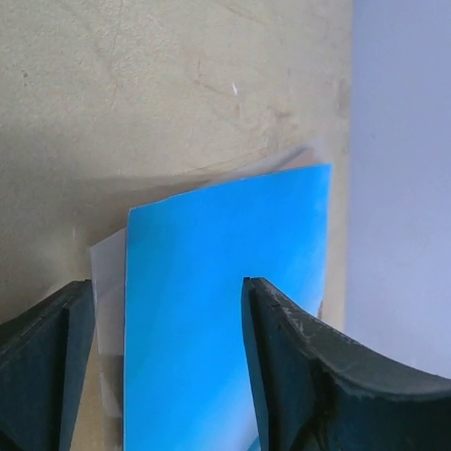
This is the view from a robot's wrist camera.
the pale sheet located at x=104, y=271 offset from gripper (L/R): 2.7 centimeters to the left
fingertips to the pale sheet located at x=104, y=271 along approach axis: 1.8 centimeters
